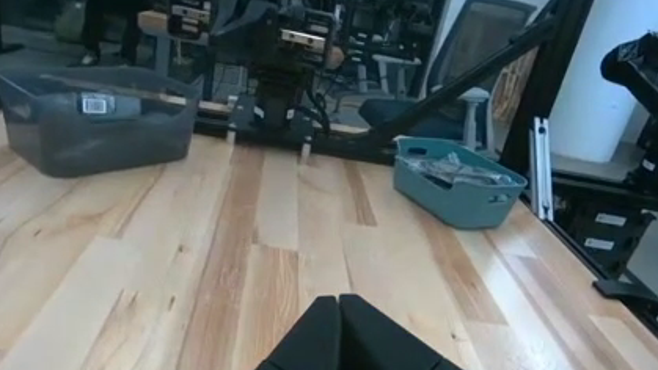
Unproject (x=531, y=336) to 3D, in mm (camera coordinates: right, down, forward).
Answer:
(166, 125, 419)

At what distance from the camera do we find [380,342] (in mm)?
80

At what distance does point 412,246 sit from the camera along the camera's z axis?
0.53 meters

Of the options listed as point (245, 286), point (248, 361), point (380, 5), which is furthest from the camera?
point (380, 5)

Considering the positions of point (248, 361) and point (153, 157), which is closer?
point (248, 361)

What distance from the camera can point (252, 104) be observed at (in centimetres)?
75.9

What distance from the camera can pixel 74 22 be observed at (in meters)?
3.38

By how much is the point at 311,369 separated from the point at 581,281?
1.760ft

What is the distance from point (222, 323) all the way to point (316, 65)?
31.3 cm

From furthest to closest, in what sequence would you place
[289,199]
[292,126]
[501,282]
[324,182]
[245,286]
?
1. [292,126]
2. [324,182]
3. [289,199]
4. [501,282]
5. [245,286]

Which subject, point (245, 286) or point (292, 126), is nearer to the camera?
point (245, 286)

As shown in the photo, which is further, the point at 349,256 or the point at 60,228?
the point at 349,256

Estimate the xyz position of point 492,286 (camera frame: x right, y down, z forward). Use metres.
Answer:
(0.154, 0.097, 0.487)

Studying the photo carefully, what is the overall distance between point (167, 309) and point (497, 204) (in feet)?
1.28

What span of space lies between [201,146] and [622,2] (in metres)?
3.72

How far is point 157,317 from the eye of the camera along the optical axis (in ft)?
1.13

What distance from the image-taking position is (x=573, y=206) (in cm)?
79.8

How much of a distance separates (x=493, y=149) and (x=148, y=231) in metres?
0.58

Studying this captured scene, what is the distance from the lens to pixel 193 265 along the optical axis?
414mm

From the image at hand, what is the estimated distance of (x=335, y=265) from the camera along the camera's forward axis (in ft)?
1.51

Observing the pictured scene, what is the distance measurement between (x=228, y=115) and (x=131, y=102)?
0.721 ft

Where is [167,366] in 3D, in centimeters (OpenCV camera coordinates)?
(-10.1, 11.3, 30.4)

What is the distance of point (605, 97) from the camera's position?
3.72 m
